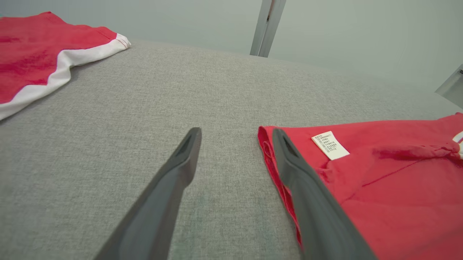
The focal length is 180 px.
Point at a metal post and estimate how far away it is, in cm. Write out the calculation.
Pixel: (267, 25)
Edges: (257, 24), (276, 29)
Size in the image = sqrt((276 - 257)^2 + (29 - 24)^2) = 20 px
Real size ≈ 7.3 cm
Distance from the camera = focal length * real size / size in the image = 180 * 7.3 / 20 = 65.7 cm
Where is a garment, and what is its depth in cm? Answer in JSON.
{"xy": [379, 180], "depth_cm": 17.5}
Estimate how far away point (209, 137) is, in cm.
18.3
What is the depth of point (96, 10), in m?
0.558
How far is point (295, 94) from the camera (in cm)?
27.2
